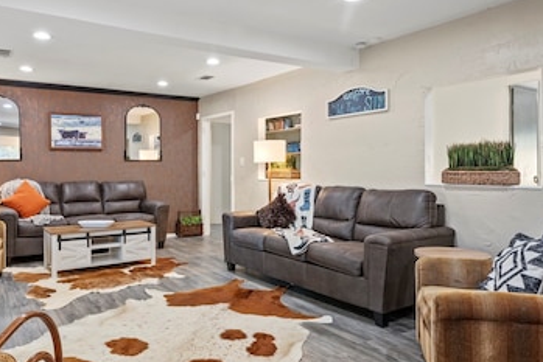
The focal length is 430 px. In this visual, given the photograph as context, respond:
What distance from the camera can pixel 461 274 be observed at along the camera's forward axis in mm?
2663

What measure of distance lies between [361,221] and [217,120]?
407cm

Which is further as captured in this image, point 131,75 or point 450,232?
point 131,75

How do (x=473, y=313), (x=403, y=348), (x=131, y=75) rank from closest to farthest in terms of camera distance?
(x=473, y=313) < (x=403, y=348) < (x=131, y=75)

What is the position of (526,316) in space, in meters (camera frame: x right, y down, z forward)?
(1.04, 0.56, 1.94)

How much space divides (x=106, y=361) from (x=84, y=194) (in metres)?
4.01

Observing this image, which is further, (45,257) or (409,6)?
(45,257)

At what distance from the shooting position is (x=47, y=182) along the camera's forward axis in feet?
18.9

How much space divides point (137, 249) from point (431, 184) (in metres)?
3.10

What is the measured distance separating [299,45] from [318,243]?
1.94 metres

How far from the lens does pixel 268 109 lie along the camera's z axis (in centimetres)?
603

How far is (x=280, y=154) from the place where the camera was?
5.42 metres

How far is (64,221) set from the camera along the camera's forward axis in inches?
200

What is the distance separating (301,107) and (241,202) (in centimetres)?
181

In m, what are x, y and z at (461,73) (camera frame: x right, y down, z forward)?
(1.57, -0.91, 3.88)

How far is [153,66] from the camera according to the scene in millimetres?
5027

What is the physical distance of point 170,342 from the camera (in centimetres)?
268

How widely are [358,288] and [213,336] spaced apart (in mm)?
1158

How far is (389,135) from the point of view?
4449 millimetres

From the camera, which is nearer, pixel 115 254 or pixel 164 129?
pixel 115 254

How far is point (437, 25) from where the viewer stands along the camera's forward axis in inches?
158

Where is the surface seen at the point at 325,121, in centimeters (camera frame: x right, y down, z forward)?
(60, -70, 514)

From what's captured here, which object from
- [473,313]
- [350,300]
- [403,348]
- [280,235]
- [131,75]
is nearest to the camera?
[473,313]
